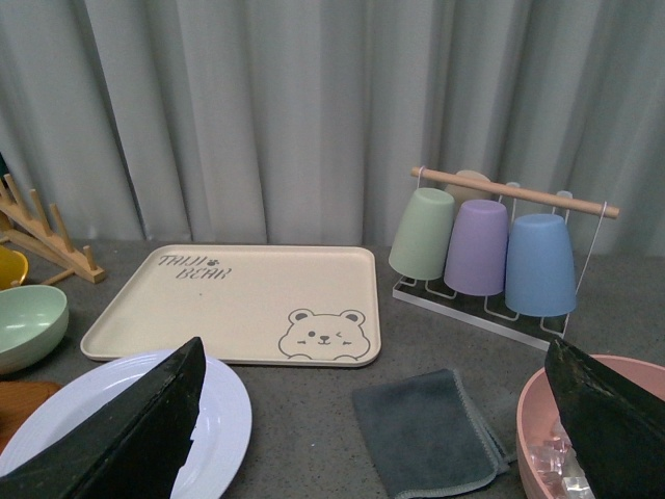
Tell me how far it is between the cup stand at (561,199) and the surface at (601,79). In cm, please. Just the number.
27.5
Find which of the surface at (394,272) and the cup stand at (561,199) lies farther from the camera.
surface at (394,272)
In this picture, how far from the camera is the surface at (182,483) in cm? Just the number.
35.5
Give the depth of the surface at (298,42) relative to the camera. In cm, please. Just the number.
57.9
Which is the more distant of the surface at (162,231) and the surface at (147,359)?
surface at (162,231)
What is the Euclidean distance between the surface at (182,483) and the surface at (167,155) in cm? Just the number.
51.7
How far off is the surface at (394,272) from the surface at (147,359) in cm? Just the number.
38.2
